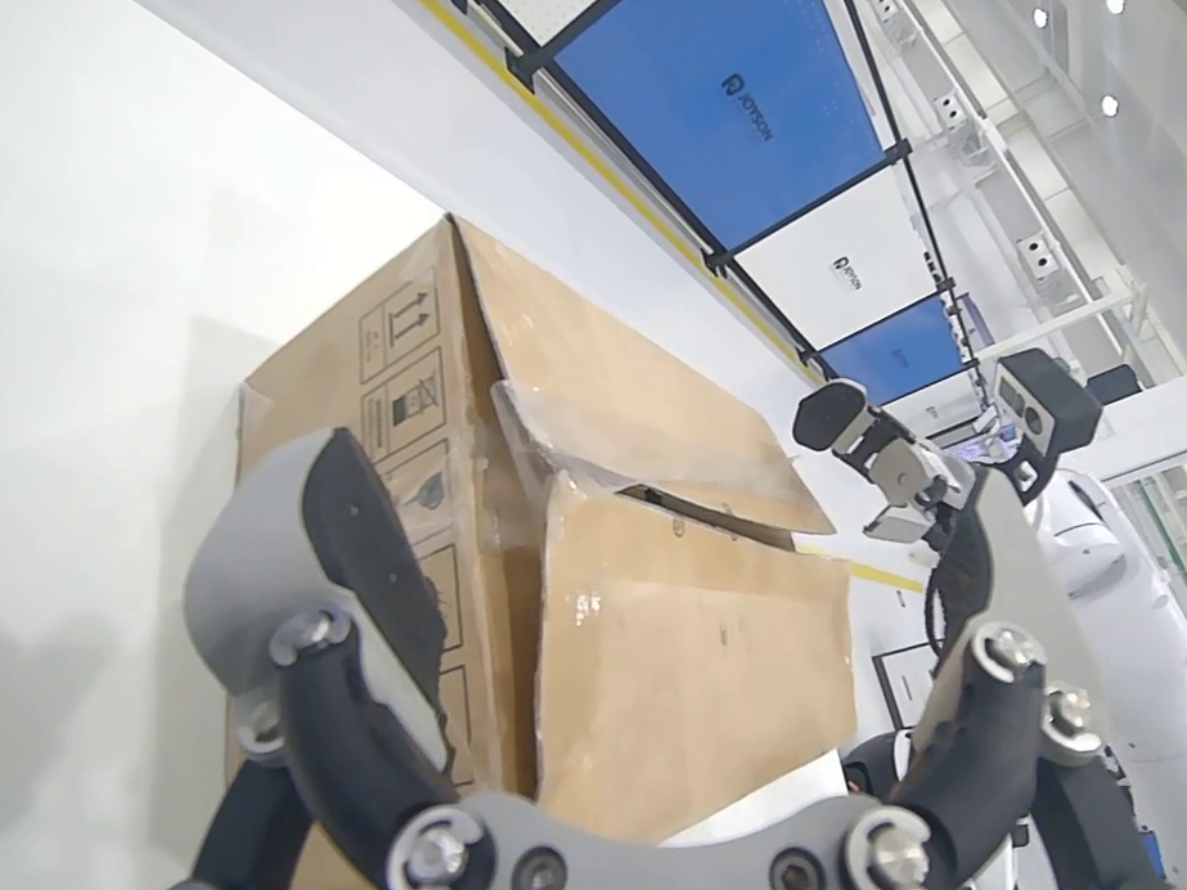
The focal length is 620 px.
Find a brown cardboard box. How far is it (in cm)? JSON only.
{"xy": [599, 515], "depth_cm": 21.5}
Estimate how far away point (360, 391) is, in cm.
24.7
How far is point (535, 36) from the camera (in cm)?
215.0
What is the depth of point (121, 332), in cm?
27.2
